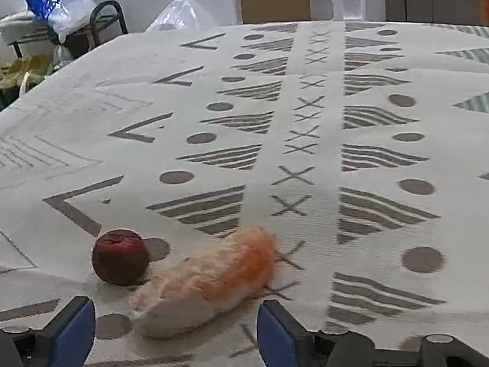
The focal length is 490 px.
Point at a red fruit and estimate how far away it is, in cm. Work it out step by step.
Location: (121, 254)
Endpoints: (93, 247), (148, 266)
Size in pixels = √((148 − 93)² + (266 − 247)²) = 58 px
Physical size ≈ 2.6 cm
Distance from the camera = focal length × physical size ÷ size in pixels = 490 × 2.6 ÷ 58 = 22.0 cm
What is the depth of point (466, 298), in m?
0.164
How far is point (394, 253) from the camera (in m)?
0.193
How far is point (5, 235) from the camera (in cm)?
26.0
